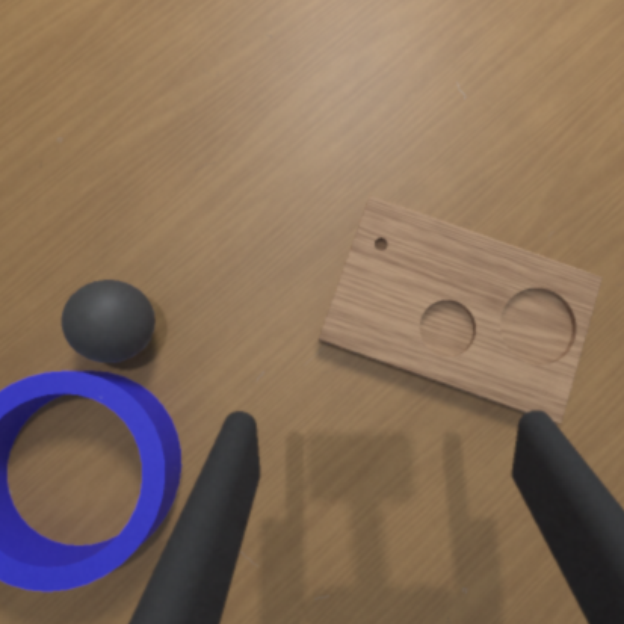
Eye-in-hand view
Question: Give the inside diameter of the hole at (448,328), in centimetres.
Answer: 3

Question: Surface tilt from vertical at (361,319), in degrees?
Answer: 90

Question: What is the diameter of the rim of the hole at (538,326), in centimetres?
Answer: 4

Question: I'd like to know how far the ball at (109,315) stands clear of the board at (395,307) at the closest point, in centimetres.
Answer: 8

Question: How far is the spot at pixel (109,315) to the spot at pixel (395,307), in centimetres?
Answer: 13

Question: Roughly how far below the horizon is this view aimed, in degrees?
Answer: 83

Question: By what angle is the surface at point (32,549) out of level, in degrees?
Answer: 90

